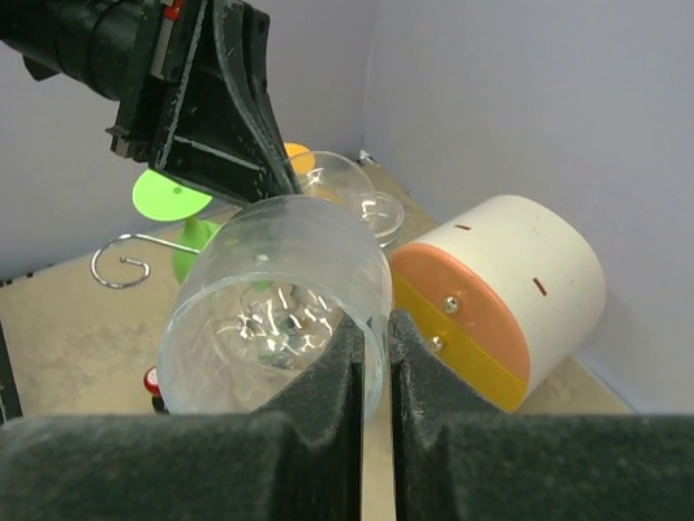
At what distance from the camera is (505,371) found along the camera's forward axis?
1.805ft

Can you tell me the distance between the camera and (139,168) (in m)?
0.86

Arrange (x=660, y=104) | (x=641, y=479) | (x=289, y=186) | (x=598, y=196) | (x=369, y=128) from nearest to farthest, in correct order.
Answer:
(x=641, y=479), (x=289, y=186), (x=660, y=104), (x=598, y=196), (x=369, y=128)

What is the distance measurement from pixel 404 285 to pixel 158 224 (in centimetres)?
52.0

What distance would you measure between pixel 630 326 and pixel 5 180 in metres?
0.91

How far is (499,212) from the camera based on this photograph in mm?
618

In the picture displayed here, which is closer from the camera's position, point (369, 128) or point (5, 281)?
point (5, 281)

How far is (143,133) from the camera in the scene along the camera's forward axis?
0.925ft

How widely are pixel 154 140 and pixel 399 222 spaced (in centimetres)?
23.1

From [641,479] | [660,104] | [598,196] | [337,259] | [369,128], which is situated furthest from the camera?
[369,128]

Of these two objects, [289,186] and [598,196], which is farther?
[598,196]

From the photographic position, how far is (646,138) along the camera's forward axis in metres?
0.58

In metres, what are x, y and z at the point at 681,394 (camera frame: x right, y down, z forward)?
(0.448, 0.179, 0.650)

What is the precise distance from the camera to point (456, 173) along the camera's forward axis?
883mm

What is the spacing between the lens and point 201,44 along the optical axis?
0.27 meters

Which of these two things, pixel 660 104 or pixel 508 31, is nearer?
pixel 660 104

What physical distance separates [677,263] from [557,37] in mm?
320

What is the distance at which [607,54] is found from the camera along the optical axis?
0.58 m

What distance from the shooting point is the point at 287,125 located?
974 mm

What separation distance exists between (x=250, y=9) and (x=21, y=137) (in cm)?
60.5

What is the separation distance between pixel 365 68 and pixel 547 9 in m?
0.42

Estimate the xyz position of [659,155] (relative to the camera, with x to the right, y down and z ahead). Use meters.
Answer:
(0.364, -0.122, 0.569)

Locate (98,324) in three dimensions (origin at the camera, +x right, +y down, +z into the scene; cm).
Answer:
(-36.7, 9.5, 77.7)
